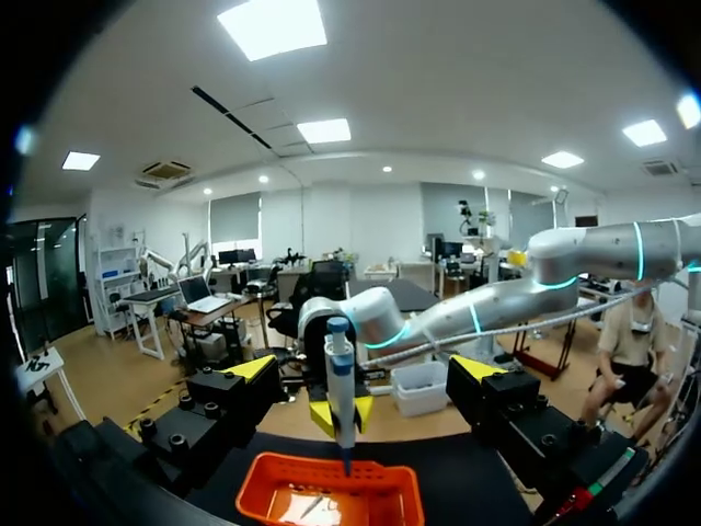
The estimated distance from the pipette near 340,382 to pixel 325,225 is 4.9 m.
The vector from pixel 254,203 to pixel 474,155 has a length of 4.8 m.
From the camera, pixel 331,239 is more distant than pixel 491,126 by 2.9 m.
